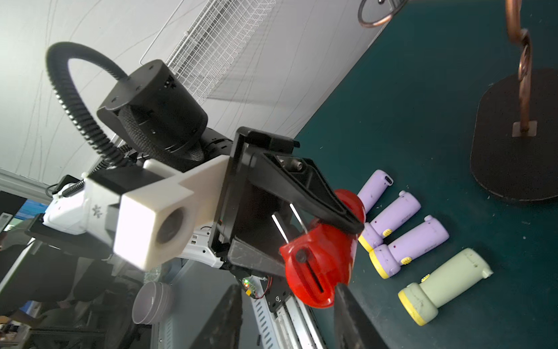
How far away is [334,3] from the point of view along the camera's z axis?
0.611 meters

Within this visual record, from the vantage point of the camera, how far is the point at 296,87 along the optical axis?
68.9cm

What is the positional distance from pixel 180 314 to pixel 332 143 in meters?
0.679

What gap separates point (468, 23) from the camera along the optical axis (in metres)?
0.499

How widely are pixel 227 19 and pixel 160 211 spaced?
55.4 cm

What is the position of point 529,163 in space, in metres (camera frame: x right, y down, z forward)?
(0.361, -0.015, 0.316)

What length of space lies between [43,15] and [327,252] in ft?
2.144

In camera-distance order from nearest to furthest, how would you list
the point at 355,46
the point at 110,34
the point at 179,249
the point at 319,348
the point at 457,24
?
the point at 179,249 → the point at 319,348 → the point at 110,34 → the point at 457,24 → the point at 355,46

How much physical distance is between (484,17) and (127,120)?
70.8cm

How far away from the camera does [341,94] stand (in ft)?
2.255

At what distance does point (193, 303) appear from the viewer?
2.319 feet

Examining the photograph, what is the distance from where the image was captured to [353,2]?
2.057ft

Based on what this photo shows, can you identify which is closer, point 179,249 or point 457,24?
point 179,249

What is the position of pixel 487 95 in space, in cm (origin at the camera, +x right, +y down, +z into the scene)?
(37.2, -13.1, 39.1)

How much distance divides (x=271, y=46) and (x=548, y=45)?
55.5 centimetres

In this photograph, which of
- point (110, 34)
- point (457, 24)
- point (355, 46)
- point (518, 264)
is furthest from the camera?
point (355, 46)

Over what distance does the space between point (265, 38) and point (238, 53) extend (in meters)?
0.088

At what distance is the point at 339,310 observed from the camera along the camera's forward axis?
8.7cm

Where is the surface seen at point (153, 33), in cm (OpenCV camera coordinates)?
(-28.0, -29.3, 50.2)

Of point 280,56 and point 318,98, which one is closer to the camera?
point 280,56

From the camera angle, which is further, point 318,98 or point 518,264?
point 318,98

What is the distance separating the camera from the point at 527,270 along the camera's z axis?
28.7 centimetres

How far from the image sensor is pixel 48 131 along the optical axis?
53.3 centimetres
